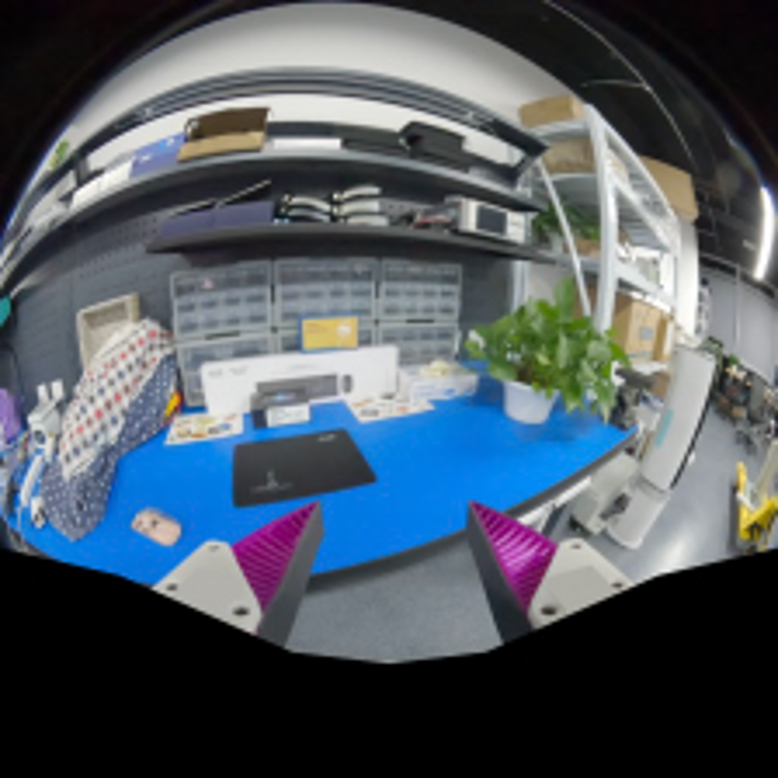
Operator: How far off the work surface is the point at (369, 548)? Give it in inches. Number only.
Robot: 0.0
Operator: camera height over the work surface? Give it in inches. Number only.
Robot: 13.8
